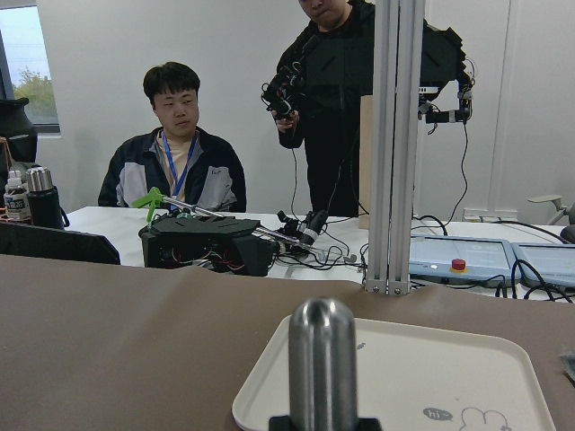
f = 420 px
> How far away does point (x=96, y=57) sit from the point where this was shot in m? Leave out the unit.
2.766
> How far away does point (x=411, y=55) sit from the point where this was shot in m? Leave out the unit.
0.550
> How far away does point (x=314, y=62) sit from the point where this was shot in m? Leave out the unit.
1.169
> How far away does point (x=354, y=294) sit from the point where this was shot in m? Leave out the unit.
0.659
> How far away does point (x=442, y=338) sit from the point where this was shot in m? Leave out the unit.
0.538
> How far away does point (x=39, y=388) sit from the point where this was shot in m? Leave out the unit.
0.481
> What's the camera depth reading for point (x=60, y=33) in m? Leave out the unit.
2.773
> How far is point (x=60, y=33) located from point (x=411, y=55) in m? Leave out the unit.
2.965
